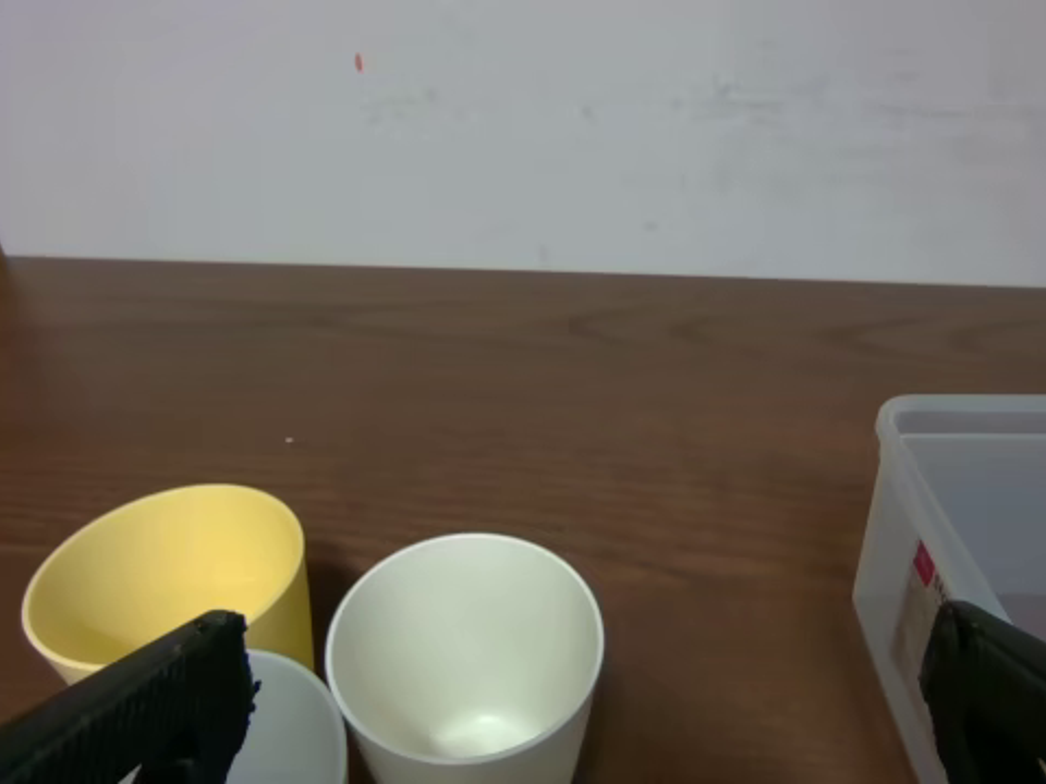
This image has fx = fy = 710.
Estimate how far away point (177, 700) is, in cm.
7.8
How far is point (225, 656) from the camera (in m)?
0.09
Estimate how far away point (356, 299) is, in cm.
57.2
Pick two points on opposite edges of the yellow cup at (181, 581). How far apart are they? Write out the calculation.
True size: about 7.9 cm
Opposite edges: (27, 591), (305, 573)
Size in the image = sqrt((305 - 27)^2 + (591 - 573)^2) = 279 px
